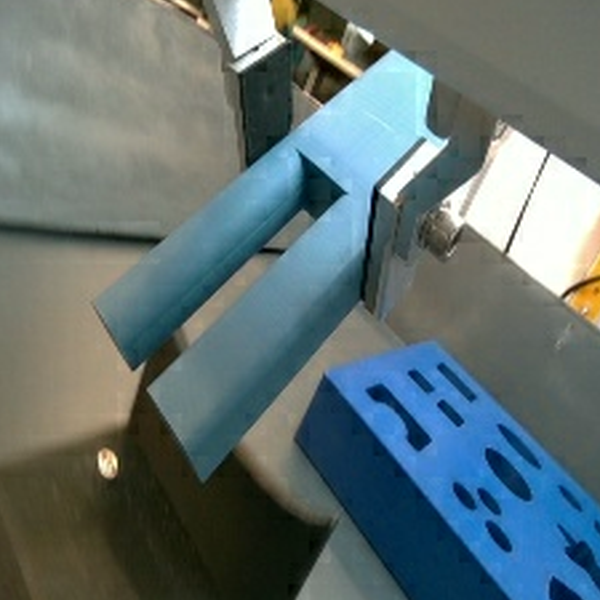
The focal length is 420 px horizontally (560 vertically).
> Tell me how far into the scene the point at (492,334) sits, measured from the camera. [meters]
Approximately 0.527m.
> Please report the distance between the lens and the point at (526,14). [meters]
Approximately 0.061m.
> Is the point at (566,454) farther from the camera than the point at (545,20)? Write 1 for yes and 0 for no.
1
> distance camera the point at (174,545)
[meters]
Approximately 0.200m.
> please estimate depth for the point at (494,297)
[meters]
Approximately 0.531m.
